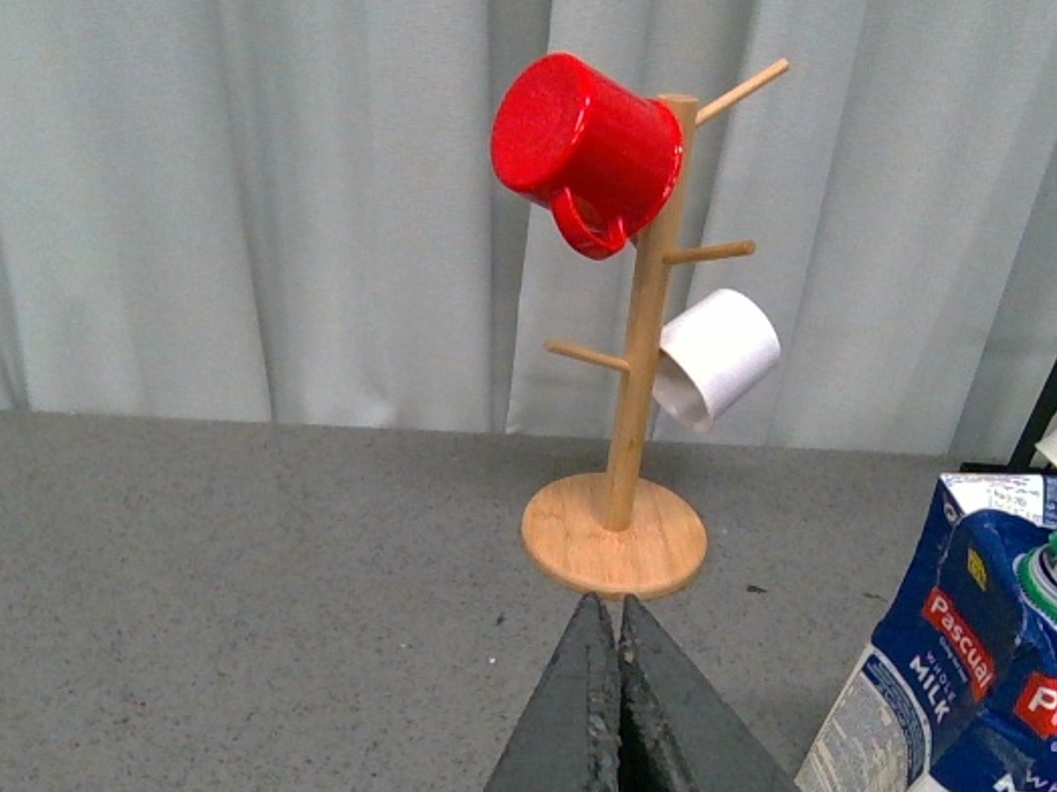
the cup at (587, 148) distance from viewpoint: 368 millimeters.
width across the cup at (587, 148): 94 millimeters.
